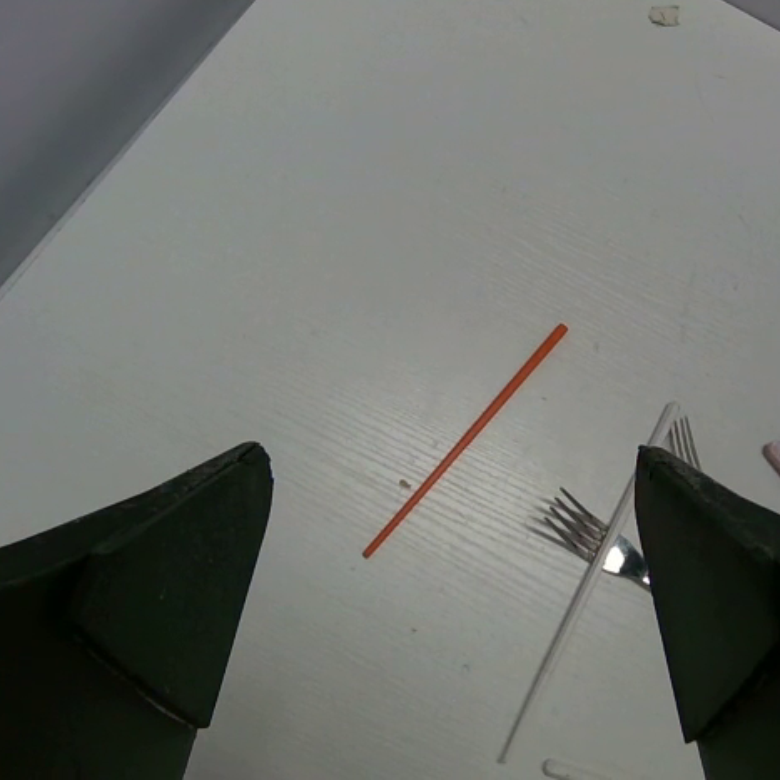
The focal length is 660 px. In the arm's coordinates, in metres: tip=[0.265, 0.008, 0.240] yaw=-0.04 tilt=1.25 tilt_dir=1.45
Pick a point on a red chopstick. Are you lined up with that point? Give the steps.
Red chopstick: at (465, 440)
Where the gripper would land if it went straight down: (370, 558)
Error right in the image ≈ 0.051 m
Error up in the image ≈ 0.069 m
Image right, in the arm's axes = (cos(yaw), sin(yaw)) = (cos(-0.04), sin(-0.04)) = (0.999, -0.040)
Image up, in the arm's axes = (-sin(yaw), cos(yaw)) = (0.040, 0.999)
Move = error right · image right + error up · image up = 0.051 · (0.999, -0.040) + 0.069 · (0.040, 0.999) = (0.054, 0.067) m
New position = tip + move = (0.265, 0.008) + (0.054, 0.067) = (0.319, 0.075) m
Length of the move = √(0.054² + 0.067²) = 0.086 m
Lined up (within 0.02 m)? 0.086 ≥ 0.02, so no
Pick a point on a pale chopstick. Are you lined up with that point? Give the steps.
Pale chopstick: at (590, 580)
Where the gripper would land if it went straight down: (370, 558)
Error right in the image ≈ 0.126 m
Error up in the image ≈ -0.009 m
Image right, in the arm's axes = (cos(yaw), sin(yaw)) = (cos(-0.04), sin(-0.04)) = (0.999, -0.040)
Image up, in the arm's axes = (-sin(yaw), cos(yaw)) = (0.040, 0.999)
Move = error right · image right + error up · image up = 0.126 · (0.999, -0.040) + (-0.009) · (0.040, 0.999) = (0.126, -0.014) m
New position = tip + move = (0.265, 0.008) + (0.126, -0.014) = (0.391, -0.006) m
Length of the move = √(0.126² + (-0.014)²) = 0.127 m
Lined up (within 0.02 m)? 0.127 ≥ 0.02, so no
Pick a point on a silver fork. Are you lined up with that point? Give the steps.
Silver fork: at (583, 526)
Where the gripper would land if it went straight down: (370, 558)
Error right in the image ≈ 0.124 m
Error up in the image ≈ 0.021 m
Image right, in the arm's axes = (cos(yaw), sin(yaw)) = (cos(-0.04), sin(-0.04)) = (0.999, -0.040)
Image up, in the arm's axes = (-sin(yaw), cos(yaw)) = (0.040, 0.999)
Move = error right · image right + error up · image up = 0.124 · (0.999, -0.040) + 0.021 · (0.040, 0.999) = (0.125, 0.016) m
New position = tip + move = (0.265, 0.008) + (0.125, 0.016) = (0.390, 0.024) m
Length of the move = √(0.125² + 0.016²) = 0.126 m
Lined up (within 0.02 m)? 0.126 ≥ 0.02, so no
